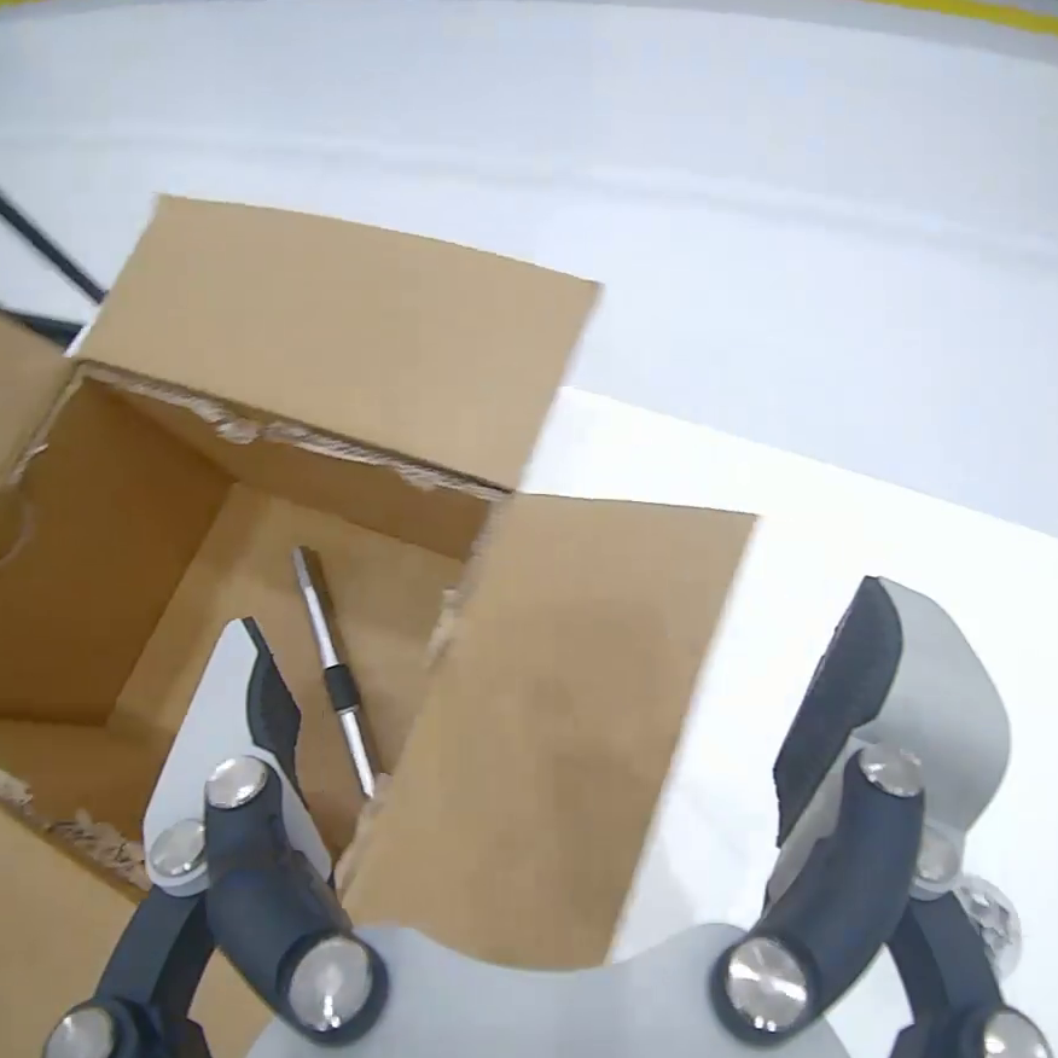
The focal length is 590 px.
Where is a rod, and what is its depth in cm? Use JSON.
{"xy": [336, 672], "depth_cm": 40.4}
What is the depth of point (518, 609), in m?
0.26
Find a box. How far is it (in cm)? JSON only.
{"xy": [593, 710], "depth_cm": 22.5}
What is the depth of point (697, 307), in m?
1.23
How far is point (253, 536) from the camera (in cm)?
45.6
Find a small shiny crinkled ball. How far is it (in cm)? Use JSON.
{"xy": [995, 914], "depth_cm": 33.3}
